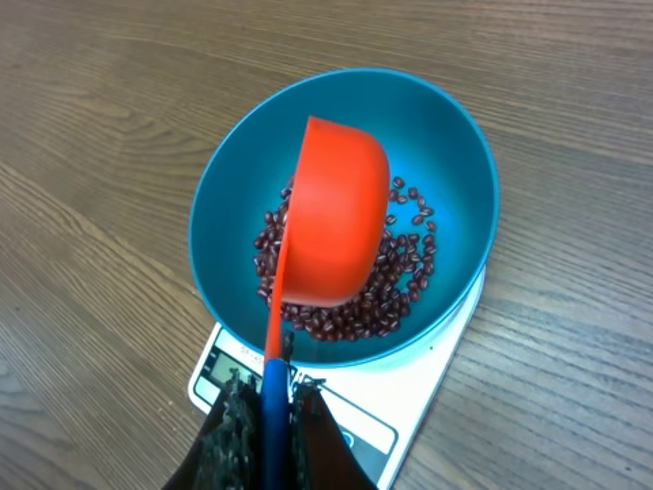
(1) Relative to the camera, is pixel 114,459 nearer than pixel 450,372?
(a) No
(b) Yes
Solution: a
(2) Which is closest to the camera between pixel 638,464 and pixel 170,70?
(a) pixel 170,70
(b) pixel 638,464
Solution: b
(3) Pixel 305,176 or pixel 129,120, which one's closer?
(a) pixel 305,176
(b) pixel 129,120
Solution: a
(4) Depth estimate for pixel 123,48, please.
(a) 10.6 inches
(b) 37.9 inches
(c) 20.1 inches
Solution: c
